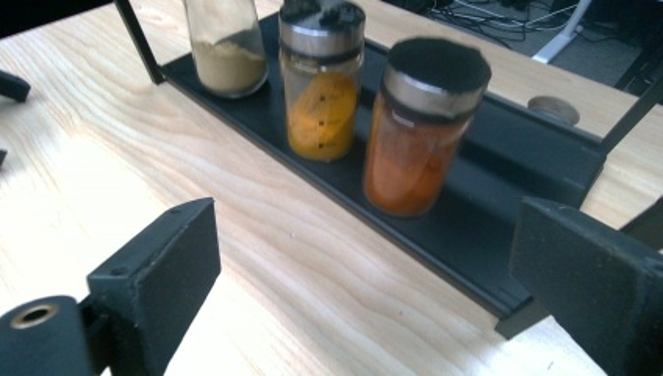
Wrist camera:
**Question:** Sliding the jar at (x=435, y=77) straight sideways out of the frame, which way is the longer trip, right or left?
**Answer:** Left.

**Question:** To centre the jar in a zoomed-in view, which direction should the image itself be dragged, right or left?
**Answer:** Left.

